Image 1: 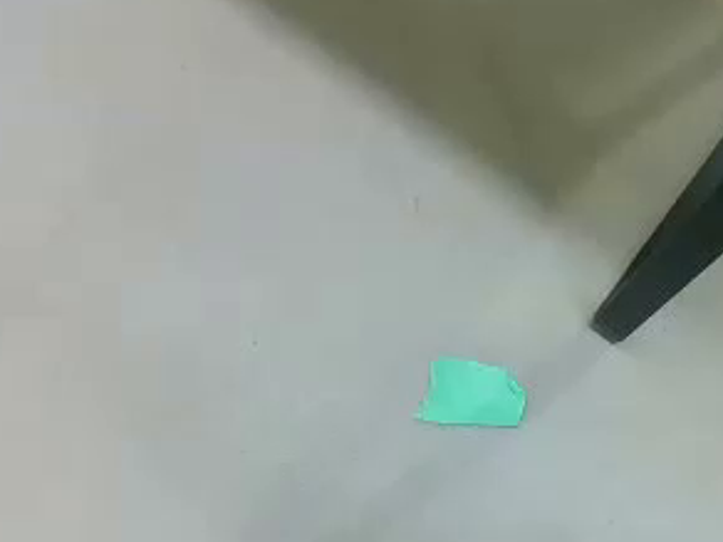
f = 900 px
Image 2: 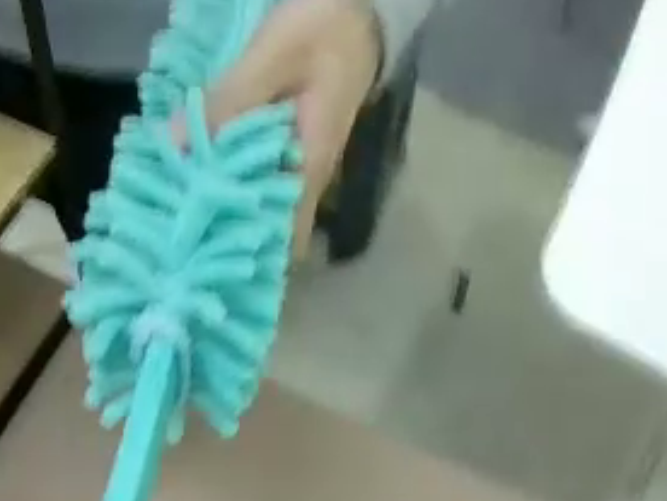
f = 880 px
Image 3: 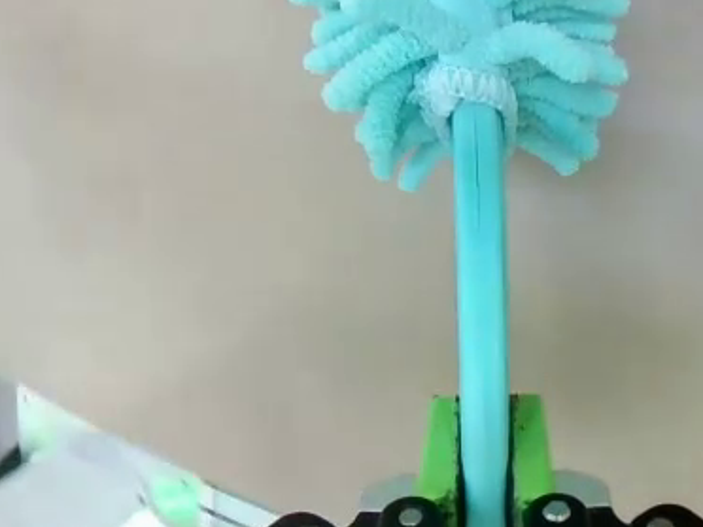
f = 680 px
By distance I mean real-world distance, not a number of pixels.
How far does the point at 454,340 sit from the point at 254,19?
About 198 mm.
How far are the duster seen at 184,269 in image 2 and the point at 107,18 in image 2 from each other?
About 392 mm.
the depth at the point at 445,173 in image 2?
About 1730 mm.
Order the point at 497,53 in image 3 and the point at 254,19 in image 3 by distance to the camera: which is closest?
The point at 497,53 in image 3.
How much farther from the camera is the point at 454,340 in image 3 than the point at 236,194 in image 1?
57 mm.
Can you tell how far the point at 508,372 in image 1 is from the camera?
About 258 mm.
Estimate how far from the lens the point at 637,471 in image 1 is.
About 249 mm.
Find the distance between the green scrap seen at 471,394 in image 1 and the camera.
About 256 mm.
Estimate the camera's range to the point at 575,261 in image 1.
About 268 mm.
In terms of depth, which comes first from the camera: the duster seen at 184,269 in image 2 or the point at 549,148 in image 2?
The duster seen at 184,269 in image 2.
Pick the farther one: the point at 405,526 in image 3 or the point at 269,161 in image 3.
The point at 269,161 in image 3.
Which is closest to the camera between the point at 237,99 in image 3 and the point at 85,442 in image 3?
The point at 237,99 in image 3.
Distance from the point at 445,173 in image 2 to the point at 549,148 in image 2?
About 254 mm.
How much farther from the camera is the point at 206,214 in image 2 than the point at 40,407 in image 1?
45 mm.
